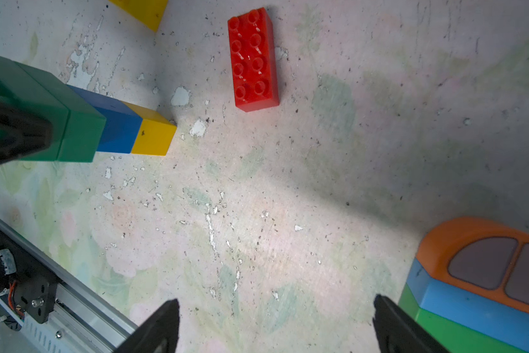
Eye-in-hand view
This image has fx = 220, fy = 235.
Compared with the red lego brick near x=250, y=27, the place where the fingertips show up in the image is lower.
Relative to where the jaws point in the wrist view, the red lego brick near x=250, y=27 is 11.4 cm up.
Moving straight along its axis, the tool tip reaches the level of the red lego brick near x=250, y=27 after 13.5 cm.
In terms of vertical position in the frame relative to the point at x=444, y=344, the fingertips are further up.
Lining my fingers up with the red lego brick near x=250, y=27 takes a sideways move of 1.7 cm left.
